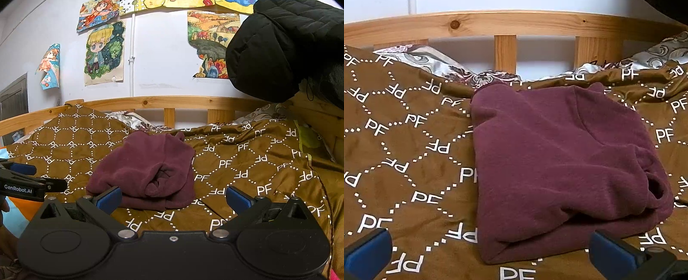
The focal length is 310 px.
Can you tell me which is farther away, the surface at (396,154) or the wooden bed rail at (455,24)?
The wooden bed rail at (455,24).
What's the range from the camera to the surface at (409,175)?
Approximately 369mm.
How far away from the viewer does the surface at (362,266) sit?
Approximately 100mm.
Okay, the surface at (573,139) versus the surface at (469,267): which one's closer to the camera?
The surface at (469,267).
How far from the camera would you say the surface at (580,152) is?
Approximately 344mm.
